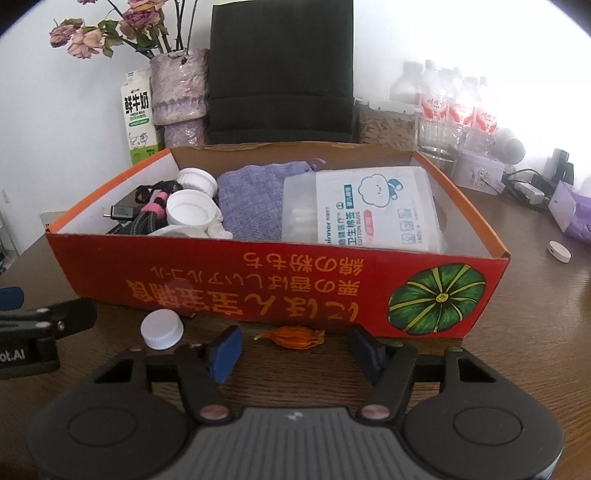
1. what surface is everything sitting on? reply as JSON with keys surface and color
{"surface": "wooden tabletop", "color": "brown"}
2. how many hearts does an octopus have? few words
Three hearts
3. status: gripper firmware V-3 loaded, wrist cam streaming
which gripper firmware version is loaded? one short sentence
The gripper firmware loaded is V-3.
4. quick q: the point at 373,207 under 200 mm from the cam?
Yes
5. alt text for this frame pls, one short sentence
A gripper faces an open box of small household items on a cluttered table.
6. Please tell me the depth of the red cardboard box at 259,281 as seen from the camera. (Unit: mm) Leave out the unit.
146
7. Estimate, in the real 3D scene, the distance from pixel 346,34 to the red cardboard box at 259,281. (Unit: mm) Leave out the unit.
417
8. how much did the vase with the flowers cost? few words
Can't tell from the photo
